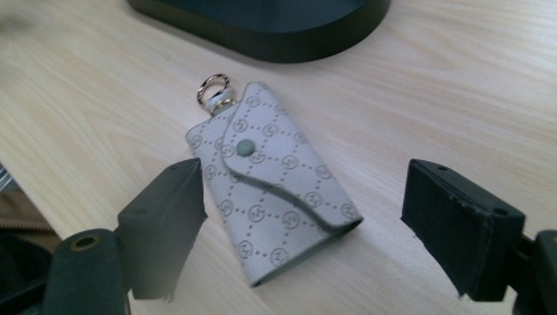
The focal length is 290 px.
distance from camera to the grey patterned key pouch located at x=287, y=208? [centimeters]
Looks like 14.5 cm.
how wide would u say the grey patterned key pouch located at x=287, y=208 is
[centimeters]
Best guess: 5.9 cm.
